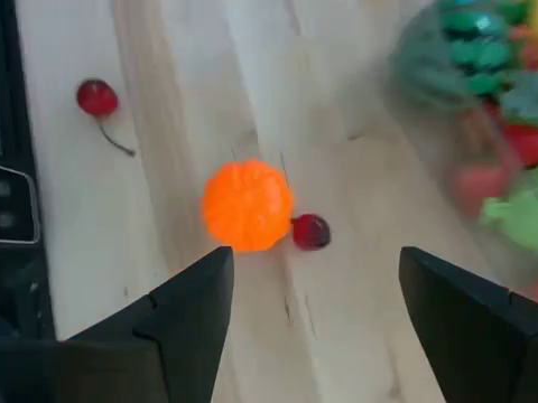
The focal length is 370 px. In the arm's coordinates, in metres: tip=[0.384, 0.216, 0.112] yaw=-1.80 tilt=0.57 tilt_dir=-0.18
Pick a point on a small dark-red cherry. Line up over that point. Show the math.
Small dark-red cherry: at (309, 232)
Where the gripper would land: (316, 270)
Gap right in the picture ~ -0.004 m
Gap up in the picture ~ 0.022 m
Picture right, in the arm's axes = (cos(yaw), sin(yaw)) = (cos(-1.80), sin(-1.80)) = (-0.227, -0.974)
Picture up, in the arm's axes = (-sin(yaw), cos(yaw)) = (0.974, -0.227)
Move = gap right * picture right + gap up * picture up = -0.004 * (-0.227, -0.974) + 0.022 * (0.974, -0.227) = (0.022, -0.001) m
New position = tip + move = (0.384, 0.216) + (0.022, -0.001) = (0.406, 0.215) m
Length of the move = sqrt(0.022**2 + (-0.001)**2) = 0.022 m
Lined up to begin with (within 0.02 m)? 0.022 >= 0.02, so no
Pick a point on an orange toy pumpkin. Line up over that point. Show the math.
Orange toy pumpkin: at (247, 205)
Where the gripper would land: (316, 270)
Gap right in the picture ~ -0.037 m
Gap up in the picture ~ 0.034 m
Picture right, in the arm's axes = (cos(yaw), sin(yaw)) = (cos(-1.80), sin(-1.80)) = (-0.227, -0.974)
Picture up, in the arm's axes = (-sin(yaw), cos(yaw)) = (0.974, -0.227)
Move = gap right * picture right + gap up * picture up = -0.037 * (-0.227, -0.974) + 0.034 * (0.974, -0.227) = (0.042, 0.028) m
New position = tip + move = (0.384, 0.216) + (0.042, 0.028) = (0.426, 0.244) m
Length of the move = sqrt(0.042**2 + 0.028**2) = 0.050 m
Lined up to begin with (within 0.02 m)? 0.050 >= 0.02, so no
